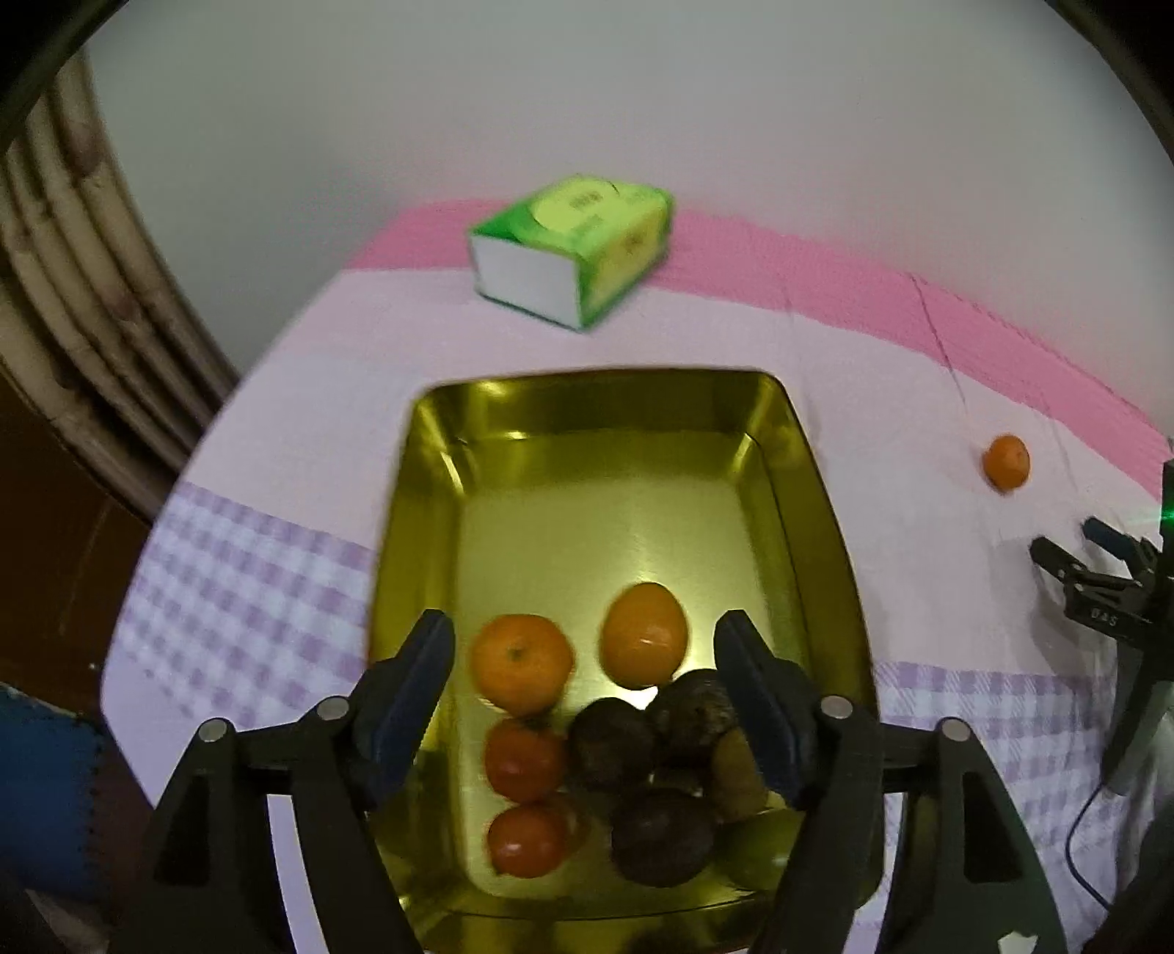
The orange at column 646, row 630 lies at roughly 16 cm from the camera.
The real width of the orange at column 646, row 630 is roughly 3 cm.
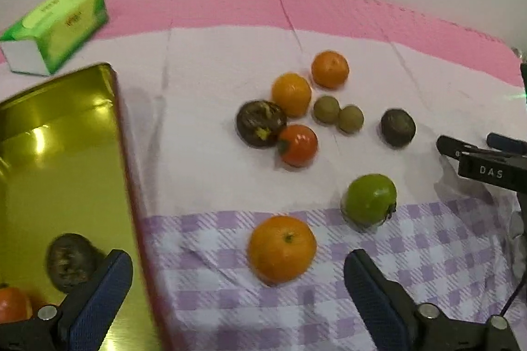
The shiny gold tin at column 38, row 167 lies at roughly 21 cm from the camera.
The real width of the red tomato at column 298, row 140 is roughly 3 cm.
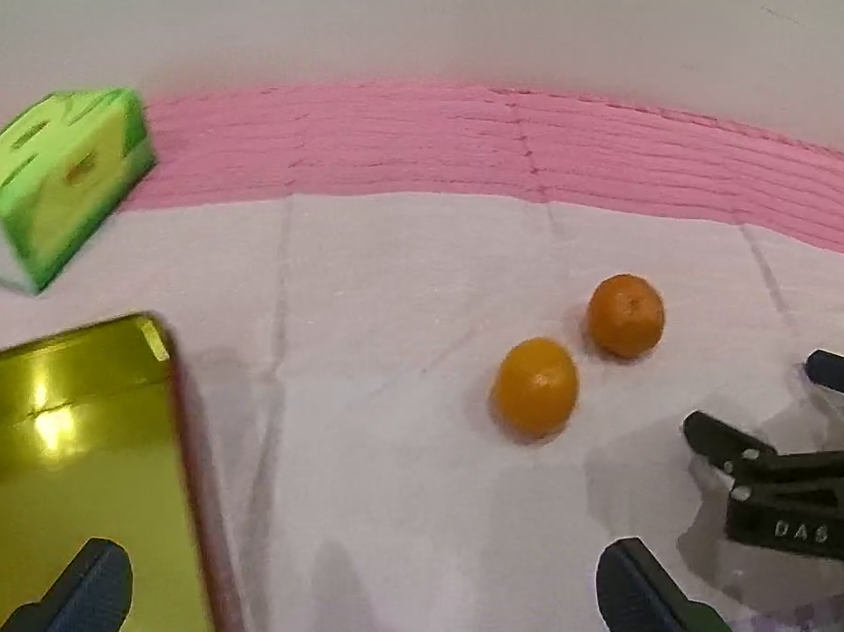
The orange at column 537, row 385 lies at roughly 21 cm from the camera.
